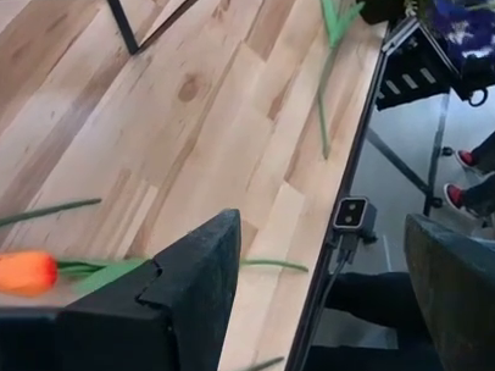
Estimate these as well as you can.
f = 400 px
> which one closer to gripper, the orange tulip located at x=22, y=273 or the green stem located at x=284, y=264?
The orange tulip.
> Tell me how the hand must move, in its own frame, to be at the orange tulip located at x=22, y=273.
Left: 20.1 cm, down: 11.3 cm and forward: 13.7 cm.
